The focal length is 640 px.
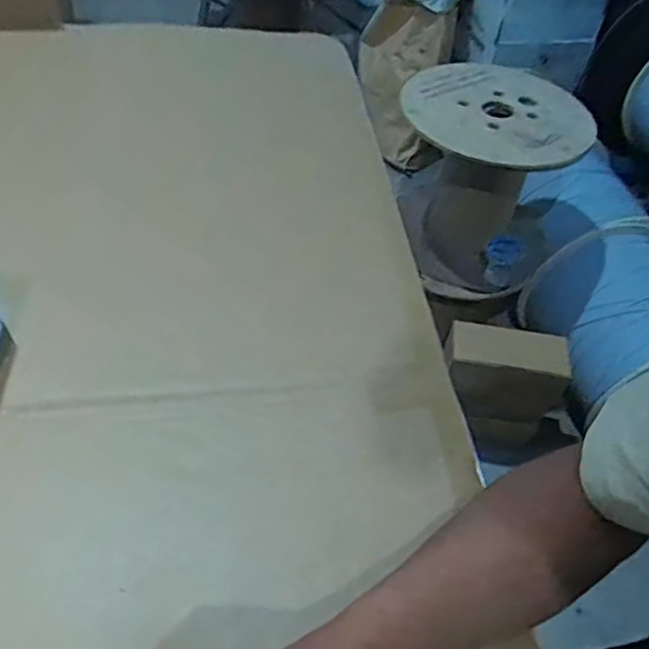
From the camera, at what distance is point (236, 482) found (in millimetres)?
469

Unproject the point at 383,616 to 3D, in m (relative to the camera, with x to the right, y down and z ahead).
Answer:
(0.030, 0.148, 0.327)

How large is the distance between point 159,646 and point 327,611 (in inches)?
4.15

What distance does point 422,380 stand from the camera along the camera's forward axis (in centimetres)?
53.2

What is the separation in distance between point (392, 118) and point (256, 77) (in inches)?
34.89

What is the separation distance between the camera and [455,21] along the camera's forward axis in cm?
184.1

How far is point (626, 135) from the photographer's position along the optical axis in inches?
66.58

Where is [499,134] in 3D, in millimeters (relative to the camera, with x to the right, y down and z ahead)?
(297, -323, 1092)

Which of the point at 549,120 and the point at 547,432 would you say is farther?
the point at 547,432

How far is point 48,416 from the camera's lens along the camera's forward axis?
0.488 m

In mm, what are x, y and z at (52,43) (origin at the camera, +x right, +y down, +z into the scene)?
(-360, -372, 853)

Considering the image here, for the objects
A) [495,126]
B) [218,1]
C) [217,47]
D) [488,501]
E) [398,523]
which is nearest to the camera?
[488,501]

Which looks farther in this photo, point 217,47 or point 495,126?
point 495,126

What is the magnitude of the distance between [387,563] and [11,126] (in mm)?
649

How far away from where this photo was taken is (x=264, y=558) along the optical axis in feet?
1.416

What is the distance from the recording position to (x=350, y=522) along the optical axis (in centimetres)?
45.9

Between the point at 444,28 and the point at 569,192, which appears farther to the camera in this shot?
the point at 444,28

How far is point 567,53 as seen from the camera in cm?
182.7

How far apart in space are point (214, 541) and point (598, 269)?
118.4 cm

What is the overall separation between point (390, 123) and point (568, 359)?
89.3cm

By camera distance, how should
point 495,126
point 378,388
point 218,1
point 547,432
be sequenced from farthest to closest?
point 218,1
point 547,432
point 495,126
point 378,388

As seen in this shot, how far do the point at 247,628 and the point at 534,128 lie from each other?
98.4 centimetres

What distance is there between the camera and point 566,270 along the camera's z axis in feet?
4.502
